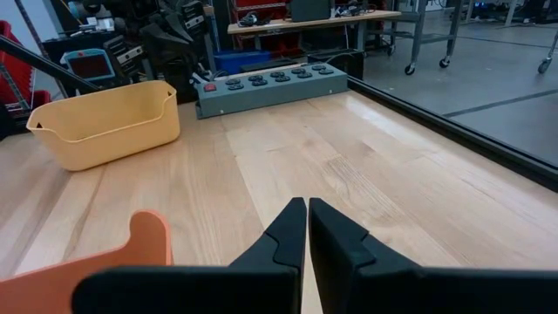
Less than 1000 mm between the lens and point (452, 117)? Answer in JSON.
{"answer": false}
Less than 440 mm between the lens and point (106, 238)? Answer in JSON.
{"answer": true}
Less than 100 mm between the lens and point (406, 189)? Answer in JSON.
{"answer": false}
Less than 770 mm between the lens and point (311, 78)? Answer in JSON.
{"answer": true}
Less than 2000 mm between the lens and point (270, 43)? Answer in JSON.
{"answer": false}
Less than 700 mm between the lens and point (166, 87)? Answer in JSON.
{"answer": true}
